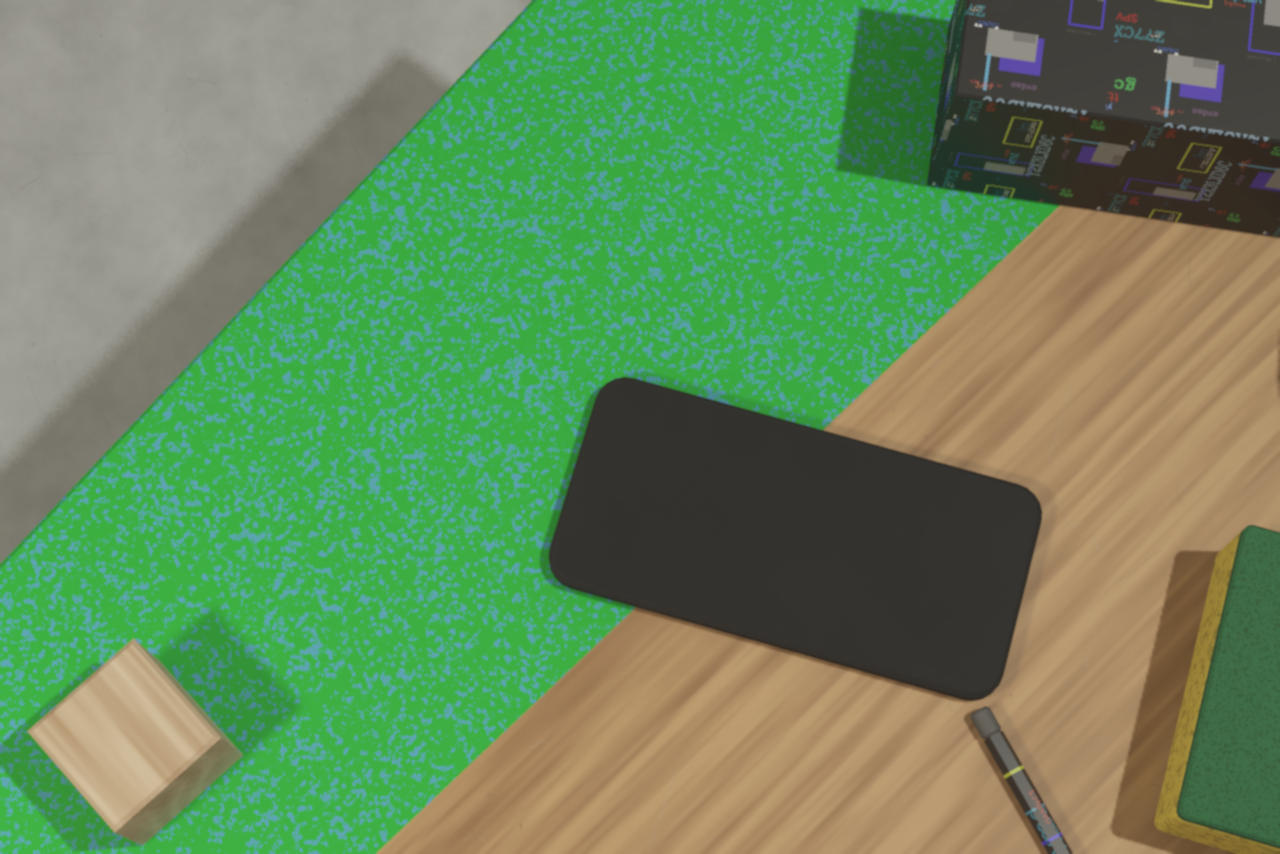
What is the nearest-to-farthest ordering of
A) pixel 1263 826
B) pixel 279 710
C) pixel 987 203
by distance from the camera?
pixel 1263 826 < pixel 279 710 < pixel 987 203

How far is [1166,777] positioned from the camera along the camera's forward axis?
28.71 inches

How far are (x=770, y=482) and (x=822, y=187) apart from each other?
0.362 ft

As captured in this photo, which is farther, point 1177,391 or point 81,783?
point 1177,391

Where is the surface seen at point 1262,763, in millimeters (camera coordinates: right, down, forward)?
(190, 103, 698)

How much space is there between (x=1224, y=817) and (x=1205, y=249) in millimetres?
202

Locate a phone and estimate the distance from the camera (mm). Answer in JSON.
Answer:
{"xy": [797, 538], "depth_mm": 748}

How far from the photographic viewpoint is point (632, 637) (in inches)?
29.45

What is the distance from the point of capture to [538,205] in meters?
0.79

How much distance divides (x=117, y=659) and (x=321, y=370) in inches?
4.98

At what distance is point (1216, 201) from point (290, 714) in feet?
1.15

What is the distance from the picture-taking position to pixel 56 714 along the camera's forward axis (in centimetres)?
70.0

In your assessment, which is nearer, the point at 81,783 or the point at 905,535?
the point at 81,783

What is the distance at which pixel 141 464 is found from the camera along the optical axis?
2.511 ft

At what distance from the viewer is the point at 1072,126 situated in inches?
28.60

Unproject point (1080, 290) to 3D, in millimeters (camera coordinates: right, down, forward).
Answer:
(151, -47, 781)

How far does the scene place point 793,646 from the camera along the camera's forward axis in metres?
0.74

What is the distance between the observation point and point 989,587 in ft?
2.44
